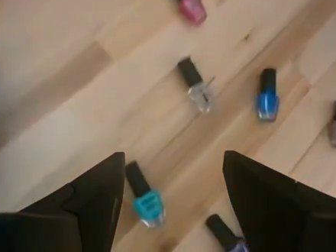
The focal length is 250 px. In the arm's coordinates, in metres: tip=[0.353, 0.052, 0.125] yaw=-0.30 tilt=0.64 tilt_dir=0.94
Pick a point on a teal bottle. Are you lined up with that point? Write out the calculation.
Teal bottle: at (146, 201)
Where the gripper would land if lowered straight down: (133, 170)
Gap right in the image ≈ 0.012 m
Gap up in the image ≈ -0.027 m
Image right, in the arm's axes = (cos(yaw), sin(yaw)) = (cos(-0.30), sin(-0.30)) = (0.955, -0.296)
Image up, in the arm's axes = (-sin(yaw), cos(yaw)) = (0.296, 0.955)
Move = gap right × image right + gap up × image up = 0.012 × (0.955, -0.296) + (-0.027) × (0.296, 0.955) = (0.003, -0.029) m
Target = tip + move = (0.353, 0.052) + (0.003, -0.029) = (0.356, 0.023) m
Length of the move = √(0.003² + (-0.029)²) = 0.029 m
Lined up (within 0.02 m)? 0.029 ≥ 0.02, so no
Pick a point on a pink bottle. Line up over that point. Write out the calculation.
Pink bottle: at (187, 1)
Where the gripper would land if lowered straight down: (133, 170)
Gap right in the image ≈ 0.054 m
Gap up in the image ≈ 0.184 m
Image right, in the arm's axes = (cos(yaw), sin(yaw)) = (cos(-0.30), sin(-0.30)) = (0.955, -0.296)
Image up, in the arm's axes = (-sin(yaw), cos(yaw)) = (0.296, 0.955)
Move = gap right × image right + gap up × image up = 0.054 × (0.955, -0.296) + 0.184 × (0.296, 0.955) = (0.106, 0.160) m
Target = tip + move = (0.353, 0.052) + (0.106, 0.160) = (0.459, 0.212) m
Length of the move = √(0.106² + 0.160²) = 0.192 m
Already lined up (within 0.02 m)? 0.192 ≥ 0.02, so no
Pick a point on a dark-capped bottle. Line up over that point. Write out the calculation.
Dark-capped bottle: at (226, 234)
Where the gripper would land if lowered straight down: (133, 170)
Gap right in the image ≈ 0.092 m
Gap up in the image ≈ -0.060 m
Image right, in the arm's axes = (cos(yaw), sin(yaw)) = (cos(-0.30), sin(-0.30)) = (0.955, -0.296)
Image up, in the arm's axes = (-sin(yaw), cos(yaw)) = (0.296, 0.955)
Move = gap right × image right + gap up × image up = 0.092 × (0.955, -0.296) + (-0.060) × (0.296, 0.955) = (0.070, -0.085) m
Target = tip + move = (0.353, 0.052) + (0.070, -0.085) = (0.423, -0.033) m
Length of the move = √(0.070² + (-0.085)²) = 0.110 m
Already lined up (within 0.02 m)? 0.110 ≥ 0.02, so no
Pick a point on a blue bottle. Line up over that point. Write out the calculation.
Blue bottle: at (266, 95)
Where the gripper would land if lowered straight down: (133, 170)
Gap right in the image ≈ 0.145 m
Gap up in the image ≈ 0.082 m
Image right, in the arm's axes = (cos(yaw), sin(yaw)) = (cos(-0.30), sin(-0.30)) = (0.955, -0.296)
Image up, in the arm's axes = (-sin(yaw), cos(yaw)) = (0.296, 0.955)
Move = gap right × image right + gap up × image up = 0.145 × (0.955, -0.296) + 0.082 × (0.296, 0.955) = (0.163, 0.035) m
Target = tip + move = (0.353, 0.052) + (0.163, 0.035) = (0.516, 0.087) m
Length of the move = √(0.163² + 0.035²) = 0.167 m
Already lined up (within 0.02 m)? 0.167 ≥ 0.02, so no
